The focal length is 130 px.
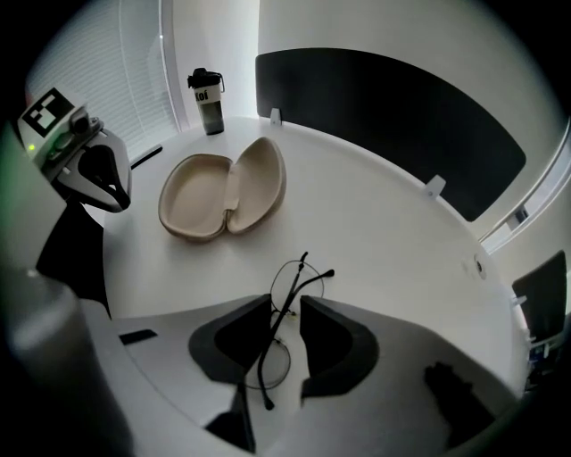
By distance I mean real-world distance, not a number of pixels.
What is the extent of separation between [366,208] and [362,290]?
0.425 feet

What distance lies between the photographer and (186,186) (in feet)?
0.589

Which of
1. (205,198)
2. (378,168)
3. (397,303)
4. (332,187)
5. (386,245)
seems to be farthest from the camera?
(378,168)

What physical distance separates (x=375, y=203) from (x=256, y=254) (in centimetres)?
20.7

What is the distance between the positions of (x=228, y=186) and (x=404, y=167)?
1.312 ft

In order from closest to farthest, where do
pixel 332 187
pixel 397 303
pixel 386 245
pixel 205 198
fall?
pixel 397 303 → pixel 386 245 → pixel 205 198 → pixel 332 187

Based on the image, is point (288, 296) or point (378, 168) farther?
point (378, 168)

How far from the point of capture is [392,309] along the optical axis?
0.111 m

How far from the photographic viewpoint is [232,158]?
26.5cm

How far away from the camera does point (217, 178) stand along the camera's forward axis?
0.205 meters

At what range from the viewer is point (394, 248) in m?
0.156

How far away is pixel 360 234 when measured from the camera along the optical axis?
16.6cm

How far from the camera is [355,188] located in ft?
0.735

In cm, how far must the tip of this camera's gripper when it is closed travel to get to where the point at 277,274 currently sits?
2.6

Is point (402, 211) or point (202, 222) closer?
point (202, 222)

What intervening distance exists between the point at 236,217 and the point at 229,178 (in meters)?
0.072

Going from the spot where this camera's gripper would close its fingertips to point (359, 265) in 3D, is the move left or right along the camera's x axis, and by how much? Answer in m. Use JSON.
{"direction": "right", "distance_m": 0.089}

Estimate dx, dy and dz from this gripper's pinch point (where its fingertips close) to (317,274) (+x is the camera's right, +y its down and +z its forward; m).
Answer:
(0.038, -0.004, 0.027)

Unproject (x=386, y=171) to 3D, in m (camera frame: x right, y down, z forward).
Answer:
(0.249, -0.141, 0.279)

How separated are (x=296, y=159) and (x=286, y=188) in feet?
0.348

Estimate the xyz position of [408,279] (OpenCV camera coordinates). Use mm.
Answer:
(152, 66, 130)

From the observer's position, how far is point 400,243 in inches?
6.34

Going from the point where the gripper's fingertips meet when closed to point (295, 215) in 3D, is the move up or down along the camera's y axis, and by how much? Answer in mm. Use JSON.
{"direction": "up", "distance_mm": 69}

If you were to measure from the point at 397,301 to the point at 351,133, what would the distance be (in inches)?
15.23

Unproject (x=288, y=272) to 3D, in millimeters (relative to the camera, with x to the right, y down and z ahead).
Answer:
(1, 46, 134)

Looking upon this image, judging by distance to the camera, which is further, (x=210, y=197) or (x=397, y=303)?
(x=210, y=197)

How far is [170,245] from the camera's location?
14.1 centimetres
